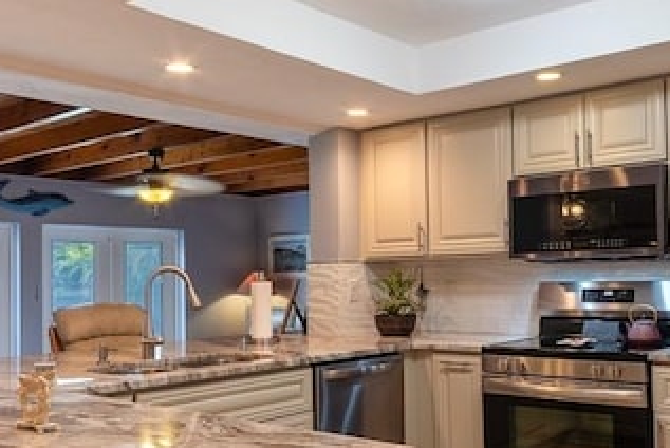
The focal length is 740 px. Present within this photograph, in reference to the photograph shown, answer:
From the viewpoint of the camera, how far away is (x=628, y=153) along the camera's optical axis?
10.7 ft

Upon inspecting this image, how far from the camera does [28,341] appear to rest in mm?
6831

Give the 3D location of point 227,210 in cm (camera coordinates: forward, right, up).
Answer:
(844, -118, 15)

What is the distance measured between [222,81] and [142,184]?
2146mm

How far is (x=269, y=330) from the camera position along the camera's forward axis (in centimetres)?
387

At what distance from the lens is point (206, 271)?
8.18m

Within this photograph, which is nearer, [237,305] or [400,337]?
[400,337]

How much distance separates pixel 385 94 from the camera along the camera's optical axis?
139 inches

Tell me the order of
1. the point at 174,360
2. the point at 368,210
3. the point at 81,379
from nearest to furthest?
the point at 81,379 < the point at 174,360 < the point at 368,210

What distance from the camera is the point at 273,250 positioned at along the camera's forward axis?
850 centimetres

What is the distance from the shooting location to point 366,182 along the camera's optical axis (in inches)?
172

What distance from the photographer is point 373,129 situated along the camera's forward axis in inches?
172

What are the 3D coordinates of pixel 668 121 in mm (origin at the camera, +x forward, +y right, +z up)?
(3138, 1464, 449)

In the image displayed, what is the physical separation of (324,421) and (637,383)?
132 cm

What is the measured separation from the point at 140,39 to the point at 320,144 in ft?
5.80

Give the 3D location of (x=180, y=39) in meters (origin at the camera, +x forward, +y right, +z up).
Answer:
(2.79, -0.55, 0.67)

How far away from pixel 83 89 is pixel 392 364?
1883 millimetres

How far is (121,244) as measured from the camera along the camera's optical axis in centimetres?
764

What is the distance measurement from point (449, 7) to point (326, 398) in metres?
1.73

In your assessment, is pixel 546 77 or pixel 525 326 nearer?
pixel 546 77

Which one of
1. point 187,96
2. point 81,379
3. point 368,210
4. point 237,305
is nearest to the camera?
point 81,379

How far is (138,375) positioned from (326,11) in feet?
5.25
